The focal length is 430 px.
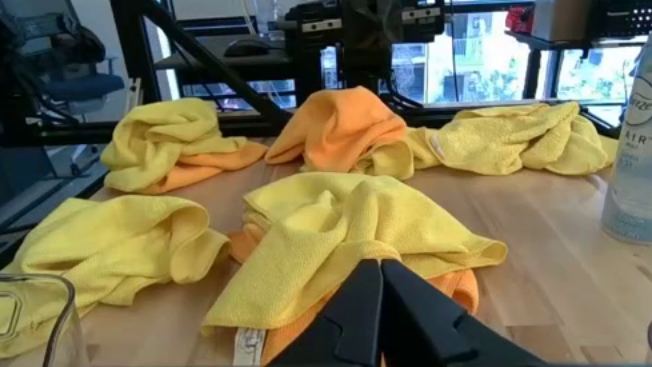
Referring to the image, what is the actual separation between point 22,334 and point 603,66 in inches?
146.41

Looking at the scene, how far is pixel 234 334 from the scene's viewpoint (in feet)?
1.05

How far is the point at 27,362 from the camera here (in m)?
0.31

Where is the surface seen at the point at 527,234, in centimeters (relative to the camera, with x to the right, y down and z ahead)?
(20.1, 5.1, 42.2)

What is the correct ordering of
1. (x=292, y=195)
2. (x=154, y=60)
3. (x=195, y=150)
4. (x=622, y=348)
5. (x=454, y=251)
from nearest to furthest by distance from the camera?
(x=622, y=348)
(x=454, y=251)
(x=292, y=195)
(x=195, y=150)
(x=154, y=60)

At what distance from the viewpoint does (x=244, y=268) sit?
330mm

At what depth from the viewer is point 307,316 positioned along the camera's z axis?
1.020 ft

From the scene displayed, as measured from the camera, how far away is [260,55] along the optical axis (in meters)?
1.18

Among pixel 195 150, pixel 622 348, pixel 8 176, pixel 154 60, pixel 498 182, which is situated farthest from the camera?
pixel 8 176

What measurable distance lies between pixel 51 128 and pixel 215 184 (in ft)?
1.42

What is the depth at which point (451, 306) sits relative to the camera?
7.7 cm

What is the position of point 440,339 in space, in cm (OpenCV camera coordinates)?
(1.7, 2.4, 6.4)

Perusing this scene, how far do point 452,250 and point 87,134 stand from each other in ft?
2.31

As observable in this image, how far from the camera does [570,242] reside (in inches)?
15.93

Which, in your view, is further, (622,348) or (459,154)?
(459,154)

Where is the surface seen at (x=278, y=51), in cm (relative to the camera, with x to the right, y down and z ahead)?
(-12.9, -35.7, 120.3)

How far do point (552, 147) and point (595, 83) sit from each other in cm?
320.1

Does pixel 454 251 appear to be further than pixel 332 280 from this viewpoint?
Yes

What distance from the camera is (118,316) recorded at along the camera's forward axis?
1.140ft

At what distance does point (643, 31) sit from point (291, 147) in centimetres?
260.6

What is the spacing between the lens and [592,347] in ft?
0.93

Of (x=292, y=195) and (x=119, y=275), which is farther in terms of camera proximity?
(x=292, y=195)

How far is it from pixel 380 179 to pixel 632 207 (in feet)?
0.76
